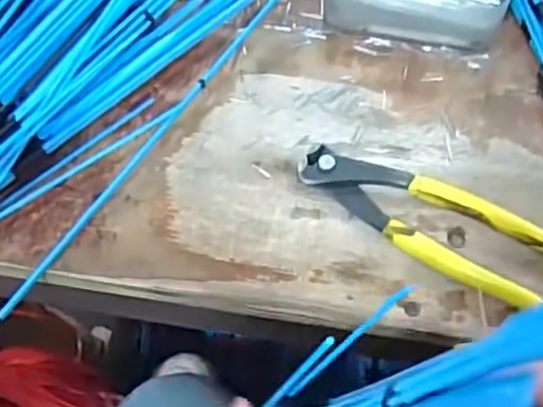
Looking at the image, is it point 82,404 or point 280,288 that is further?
point 82,404

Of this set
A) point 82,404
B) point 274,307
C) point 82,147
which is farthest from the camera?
point 82,404

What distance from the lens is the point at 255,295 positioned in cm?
35.8

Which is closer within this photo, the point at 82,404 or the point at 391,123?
the point at 391,123

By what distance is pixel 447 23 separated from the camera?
438mm

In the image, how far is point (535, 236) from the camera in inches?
14.25

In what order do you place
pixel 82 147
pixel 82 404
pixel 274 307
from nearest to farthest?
1. pixel 274 307
2. pixel 82 147
3. pixel 82 404

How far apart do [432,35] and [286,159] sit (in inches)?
5.30

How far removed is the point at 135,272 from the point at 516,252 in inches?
8.13

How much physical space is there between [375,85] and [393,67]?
0.021 metres

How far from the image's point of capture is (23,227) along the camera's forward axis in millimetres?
382

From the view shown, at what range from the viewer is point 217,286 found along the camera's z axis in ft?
1.184

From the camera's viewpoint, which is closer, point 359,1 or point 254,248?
point 254,248

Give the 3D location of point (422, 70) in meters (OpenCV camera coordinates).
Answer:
(0.097, -0.086, 0.437)

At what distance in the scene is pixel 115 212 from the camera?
0.384m

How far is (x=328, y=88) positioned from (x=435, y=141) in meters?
0.076

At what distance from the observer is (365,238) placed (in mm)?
369

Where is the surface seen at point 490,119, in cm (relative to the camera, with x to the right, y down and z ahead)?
(13.5, -5.2, 41.5)

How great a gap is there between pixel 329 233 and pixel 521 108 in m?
0.152

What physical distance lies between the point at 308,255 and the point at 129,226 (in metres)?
0.101

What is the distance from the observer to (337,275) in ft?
1.183

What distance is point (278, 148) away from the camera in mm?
408

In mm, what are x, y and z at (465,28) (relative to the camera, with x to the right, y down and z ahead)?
(125, -113, 437)
